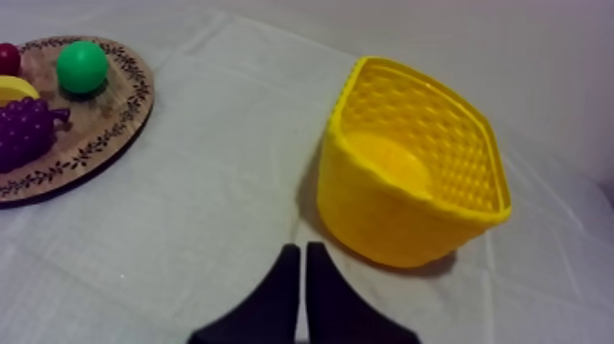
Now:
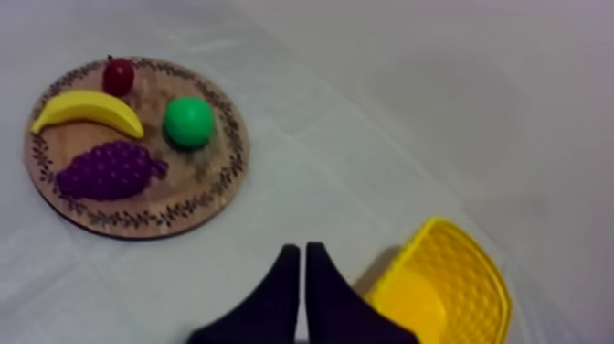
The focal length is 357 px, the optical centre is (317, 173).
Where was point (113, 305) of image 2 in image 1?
[48, 271]
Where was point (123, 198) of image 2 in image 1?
[32, 160]
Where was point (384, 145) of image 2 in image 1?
[291, 38]
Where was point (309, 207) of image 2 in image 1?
[231, 106]
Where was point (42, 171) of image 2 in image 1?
out of view
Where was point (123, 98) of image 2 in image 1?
[14, 76]
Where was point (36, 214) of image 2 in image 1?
out of view
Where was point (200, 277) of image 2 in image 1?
[134, 206]
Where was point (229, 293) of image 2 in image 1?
[171, 210]
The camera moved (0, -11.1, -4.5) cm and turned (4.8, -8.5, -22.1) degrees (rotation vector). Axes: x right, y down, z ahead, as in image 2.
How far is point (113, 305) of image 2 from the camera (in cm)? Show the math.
Same point in image 1: (48, 271)
Lens distortion: too large to triangulate
Depth ≈ 28.6 cm
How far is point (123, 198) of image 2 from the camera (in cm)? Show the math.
Same point in image 1: (32, 160)
Lens distortion: too large to triangulate
Depth ≈ 34.1 cm
